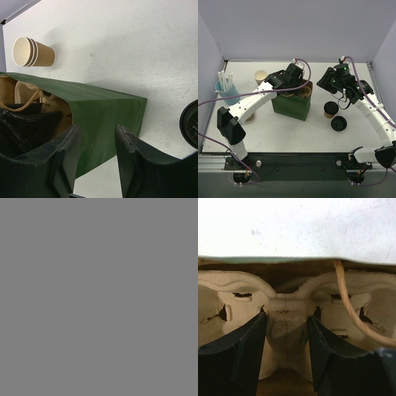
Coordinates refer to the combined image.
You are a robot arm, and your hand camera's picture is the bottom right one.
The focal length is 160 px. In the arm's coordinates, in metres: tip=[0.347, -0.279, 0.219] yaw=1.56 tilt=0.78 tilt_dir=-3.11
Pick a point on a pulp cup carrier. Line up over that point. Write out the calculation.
Pulp cup carrier: at (202, 305)
Spot straight below the gripper: (287, 317)
Offset right in the picture ≈ -0.076 m
Offset up in the picture ≈ 0.011 m
Picture right, in the arm's axes = (cos(yaw), sin(yaw)) = (cos(1.56), sin(1.56)) = (0.011, 1.000)
Picture up, in the arm's axes = (-sin(yaw), cos(yaw)) = (-1.000, 0.011)
Move = offset right × picture right + offset up × picture up = -0.076 × (0.011, 1.000) + 0.011 × (-1.000, 0.011) = (-0.012, -0.076) m
Goal = tip + move = (0.347, -0.279) + (-0.012, -0.076) = (0.335, -0.355) m
Distance to move = √((-0.012)² + (-0.076)²) = 0.077 m
Lined up to begin with (within 0.02 m)? 0.077 ≥ 0.02, so no
